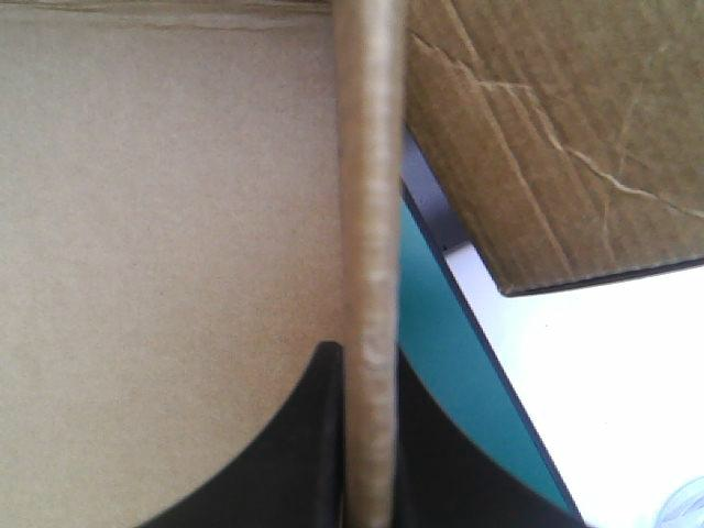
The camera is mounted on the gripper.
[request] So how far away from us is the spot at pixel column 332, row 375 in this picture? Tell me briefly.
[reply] That's 10.1cm.
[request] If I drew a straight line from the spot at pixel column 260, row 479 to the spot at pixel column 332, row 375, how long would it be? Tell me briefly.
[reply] roughly 3.3cm
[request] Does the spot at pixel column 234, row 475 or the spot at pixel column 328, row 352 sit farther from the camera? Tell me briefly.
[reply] The spot at pixel column 328, row 352, by depth.
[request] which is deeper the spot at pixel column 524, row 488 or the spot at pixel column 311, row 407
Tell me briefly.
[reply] The farther one is the spot at pixel column 311, row 407.
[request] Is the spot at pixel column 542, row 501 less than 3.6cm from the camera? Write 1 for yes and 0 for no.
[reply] 0
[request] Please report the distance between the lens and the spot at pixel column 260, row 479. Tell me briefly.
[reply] Close to 7.0cm.
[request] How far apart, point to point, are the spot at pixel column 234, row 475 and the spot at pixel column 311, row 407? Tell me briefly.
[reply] I'd say 2.1cm.
